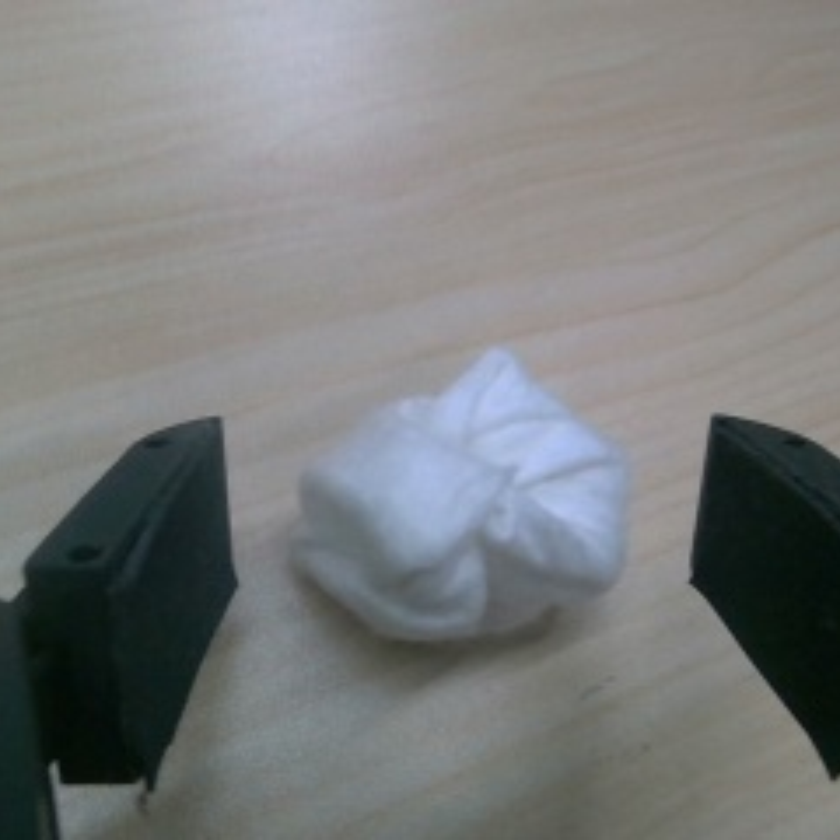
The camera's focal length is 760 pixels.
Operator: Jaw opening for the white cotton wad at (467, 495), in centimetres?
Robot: Something like 5.0 cm.
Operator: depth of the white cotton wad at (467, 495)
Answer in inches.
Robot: Maybe 3.8 in.
